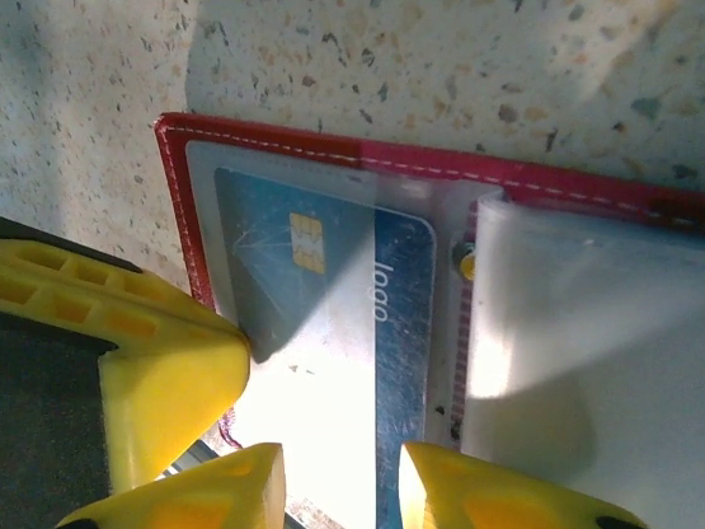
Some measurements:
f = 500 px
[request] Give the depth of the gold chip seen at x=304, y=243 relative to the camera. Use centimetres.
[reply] 9.5
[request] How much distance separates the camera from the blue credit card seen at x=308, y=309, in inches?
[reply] 4.0
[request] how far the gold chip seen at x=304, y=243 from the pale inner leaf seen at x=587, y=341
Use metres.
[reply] 0.052
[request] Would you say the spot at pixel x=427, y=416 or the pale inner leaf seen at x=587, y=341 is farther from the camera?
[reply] spot at pixel x=427, y=416
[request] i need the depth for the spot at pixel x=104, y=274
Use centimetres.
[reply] 11.7
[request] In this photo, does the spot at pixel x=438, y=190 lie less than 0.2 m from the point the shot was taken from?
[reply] Yes
